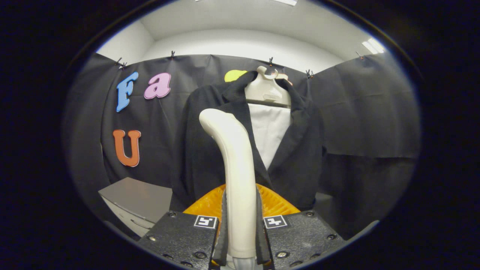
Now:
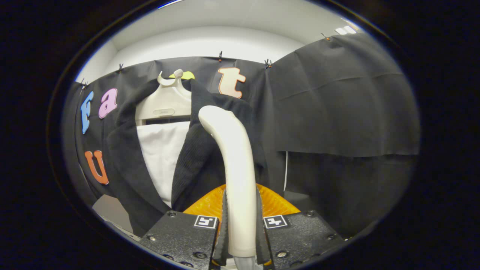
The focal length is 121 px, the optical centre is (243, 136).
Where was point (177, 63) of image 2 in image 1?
[234, 61]
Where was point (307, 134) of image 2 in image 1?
[341, 138]
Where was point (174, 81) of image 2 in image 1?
[272, 77]
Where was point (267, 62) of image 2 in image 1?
[308, 72]
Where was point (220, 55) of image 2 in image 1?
[271, 61]
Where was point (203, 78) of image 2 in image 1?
hidden
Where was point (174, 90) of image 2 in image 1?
[274, 85]
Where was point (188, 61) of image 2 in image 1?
[243, 61]
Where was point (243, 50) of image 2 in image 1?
[288, 59]
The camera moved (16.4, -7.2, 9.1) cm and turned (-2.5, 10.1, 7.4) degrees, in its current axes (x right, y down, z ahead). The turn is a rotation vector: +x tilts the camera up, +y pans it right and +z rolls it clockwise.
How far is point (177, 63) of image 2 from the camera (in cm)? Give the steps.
In image 1: (234, 61)
Lens distortion: too large to triangulate
Depth ~ 56.1 cm
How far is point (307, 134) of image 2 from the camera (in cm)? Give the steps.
In image 1: (341, 138)
Lens distortion: too large to triangulate
Depth ~ 55.1 cm
